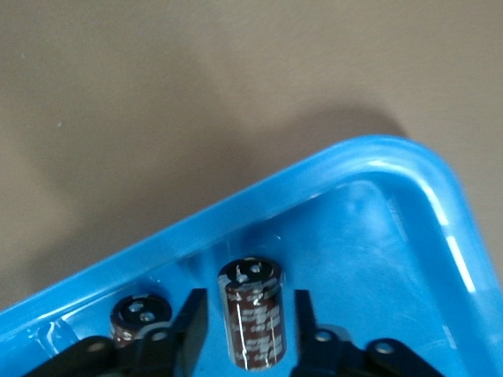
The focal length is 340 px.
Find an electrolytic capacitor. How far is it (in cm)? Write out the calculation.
Pixel: (249, 280)
Edges: (248, 257), (255, 369)
Size in the image = √((255 − 248)² + (369 − 257)²) = 112 px
Real size ≈ 5.0 cm
Distance = focal length × real size ÷ size in the image = 340 × 5.0 ÷ 112 = 15.2 cm
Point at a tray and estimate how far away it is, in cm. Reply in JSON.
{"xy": [367, 226], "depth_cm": 16.5}
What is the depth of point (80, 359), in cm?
10.2
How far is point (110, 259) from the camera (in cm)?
14.5
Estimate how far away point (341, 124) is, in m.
0.153
